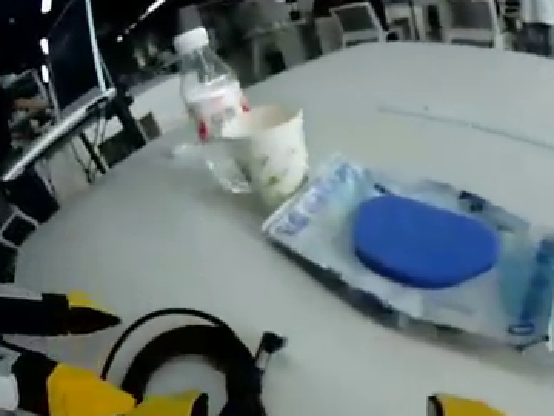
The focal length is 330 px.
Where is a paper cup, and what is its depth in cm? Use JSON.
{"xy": [265, 139], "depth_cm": 23.5}
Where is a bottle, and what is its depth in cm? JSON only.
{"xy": [213, 97], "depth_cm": 26.3}
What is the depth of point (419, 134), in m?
0.344
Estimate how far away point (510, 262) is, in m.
0.182
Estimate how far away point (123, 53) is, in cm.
339.2
